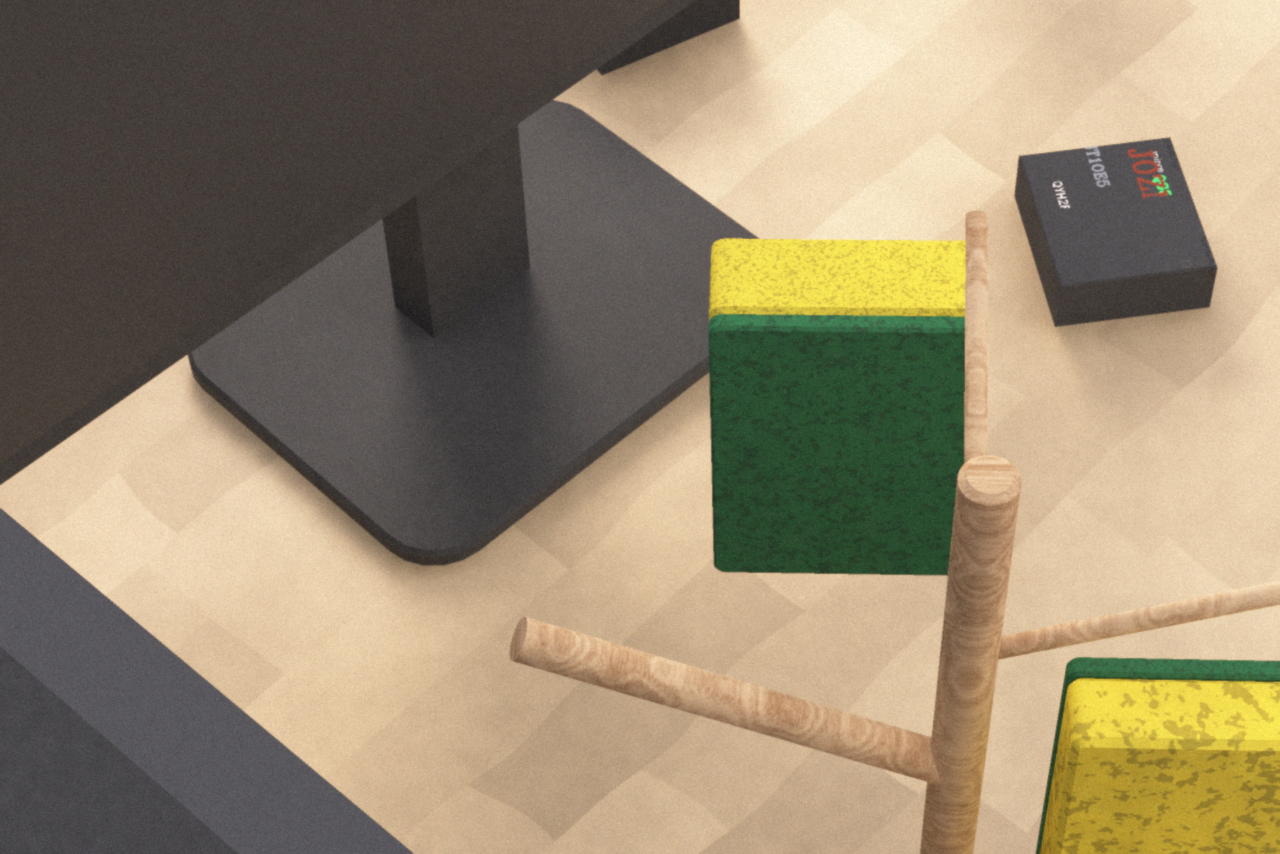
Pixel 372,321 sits 120 centimetres from the camera.
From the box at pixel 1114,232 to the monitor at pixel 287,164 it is 37 centimetres.
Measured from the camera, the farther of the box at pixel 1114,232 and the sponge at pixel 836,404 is the box.
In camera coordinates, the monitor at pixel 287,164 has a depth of 104 centimetres.
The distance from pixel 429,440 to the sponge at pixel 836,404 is 39 centimetres.
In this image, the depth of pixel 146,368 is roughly 105 centimetres.
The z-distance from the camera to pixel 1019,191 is 123 centimetres.
